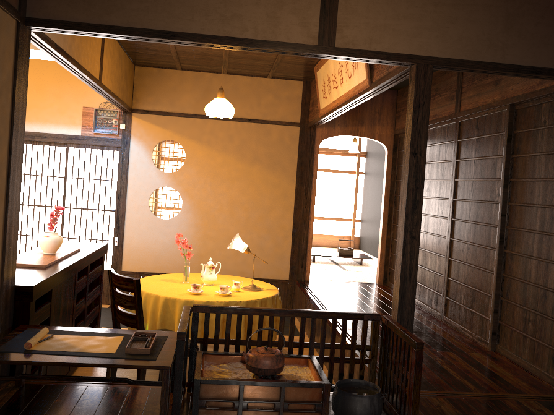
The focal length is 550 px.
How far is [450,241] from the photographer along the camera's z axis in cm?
538

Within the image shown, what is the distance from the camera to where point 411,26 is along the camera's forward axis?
3.25 m

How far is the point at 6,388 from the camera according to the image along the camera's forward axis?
3016mm

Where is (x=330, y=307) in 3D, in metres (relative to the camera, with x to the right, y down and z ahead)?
(0.55, 1.03, 5.68)

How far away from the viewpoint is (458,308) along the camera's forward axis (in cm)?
515

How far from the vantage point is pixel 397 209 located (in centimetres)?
712

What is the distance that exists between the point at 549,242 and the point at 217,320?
241cm

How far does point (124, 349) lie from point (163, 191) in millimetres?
15196

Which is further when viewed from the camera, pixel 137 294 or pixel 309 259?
pixel 309 259

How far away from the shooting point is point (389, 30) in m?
3.24

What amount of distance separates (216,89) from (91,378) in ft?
16.4

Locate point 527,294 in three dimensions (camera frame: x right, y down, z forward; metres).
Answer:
(1.87, 0.65, 4.14)

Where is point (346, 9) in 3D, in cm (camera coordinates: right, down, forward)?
(41, -117, 320)

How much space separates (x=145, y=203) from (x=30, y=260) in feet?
10.00

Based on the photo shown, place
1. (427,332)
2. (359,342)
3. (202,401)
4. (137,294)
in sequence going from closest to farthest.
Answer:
(202,401)
(137,294)
(359,342)
(427,332)

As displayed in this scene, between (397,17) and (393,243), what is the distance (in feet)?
14.4

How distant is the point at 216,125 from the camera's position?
6992 millimetres

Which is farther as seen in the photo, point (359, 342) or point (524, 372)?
point (359, 342)

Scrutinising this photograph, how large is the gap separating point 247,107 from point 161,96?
1090 millimetres

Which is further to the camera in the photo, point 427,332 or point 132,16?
point 427,332

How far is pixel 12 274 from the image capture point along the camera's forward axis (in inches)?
122

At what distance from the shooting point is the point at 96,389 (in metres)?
3.10

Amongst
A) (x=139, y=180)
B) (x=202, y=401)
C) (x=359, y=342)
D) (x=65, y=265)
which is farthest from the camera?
(x=139, y=180)
